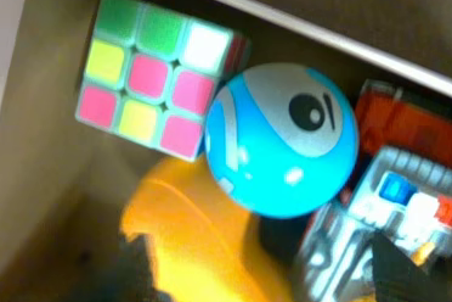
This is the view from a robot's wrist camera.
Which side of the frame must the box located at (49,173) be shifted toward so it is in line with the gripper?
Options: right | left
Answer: right
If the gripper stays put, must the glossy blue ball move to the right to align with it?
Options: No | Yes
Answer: No
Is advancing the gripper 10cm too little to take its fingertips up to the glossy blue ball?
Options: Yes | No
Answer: No
